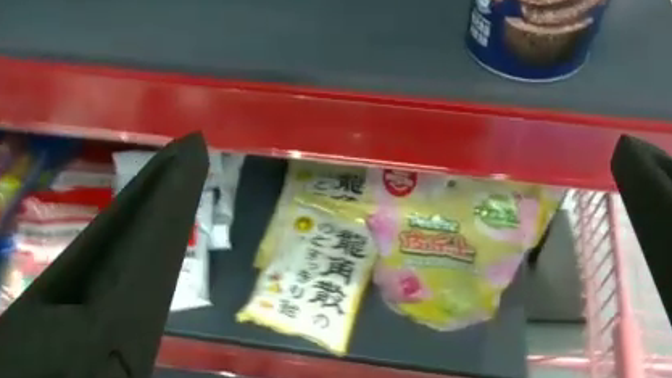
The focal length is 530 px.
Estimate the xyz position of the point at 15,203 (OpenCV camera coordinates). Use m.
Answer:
(-0.428, 0.019, 0.729)

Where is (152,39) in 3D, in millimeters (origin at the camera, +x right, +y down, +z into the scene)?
(-103, -84, 297)

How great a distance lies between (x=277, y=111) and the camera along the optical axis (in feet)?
0.912

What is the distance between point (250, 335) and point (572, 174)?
45.8cm

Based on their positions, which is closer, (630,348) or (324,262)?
(630,348)

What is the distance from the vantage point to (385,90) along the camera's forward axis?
26.6cm

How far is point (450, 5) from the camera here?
1.007 ft

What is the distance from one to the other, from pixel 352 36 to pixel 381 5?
36mm

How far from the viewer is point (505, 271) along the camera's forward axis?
1.728 ft

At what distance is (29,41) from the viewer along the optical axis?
30.2cm

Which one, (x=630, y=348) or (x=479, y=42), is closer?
(x=479, y=42)

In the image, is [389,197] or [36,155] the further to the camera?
[36,155]

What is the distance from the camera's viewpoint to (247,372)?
2.082ft

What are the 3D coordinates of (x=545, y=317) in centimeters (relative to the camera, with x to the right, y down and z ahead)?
(45.9, 28.3, 114.2)

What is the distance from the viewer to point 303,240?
664 mm

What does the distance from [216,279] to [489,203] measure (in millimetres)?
355

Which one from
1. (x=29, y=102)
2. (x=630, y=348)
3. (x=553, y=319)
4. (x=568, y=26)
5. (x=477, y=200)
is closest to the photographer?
(x=568, y=26)

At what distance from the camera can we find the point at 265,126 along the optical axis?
0.926 ft

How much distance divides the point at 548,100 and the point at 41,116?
0.907 feet

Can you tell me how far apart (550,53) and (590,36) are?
0.069 ft

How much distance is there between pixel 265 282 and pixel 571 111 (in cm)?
45.7

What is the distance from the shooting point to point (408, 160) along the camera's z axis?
276mm

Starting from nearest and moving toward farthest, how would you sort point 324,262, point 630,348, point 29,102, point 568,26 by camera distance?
point 568,26 → point 29,102 → point 630,348 → point 324,262
